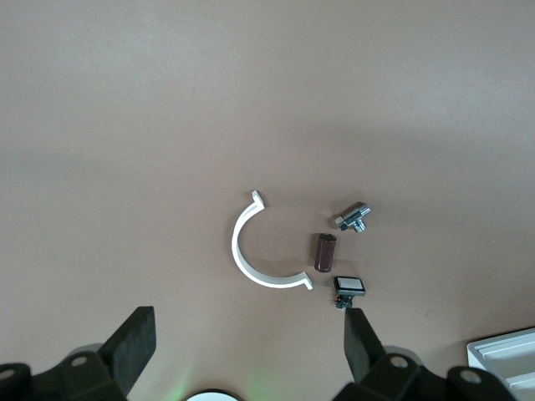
The camera is separated from the white curved clip by 56.3 centimeters.
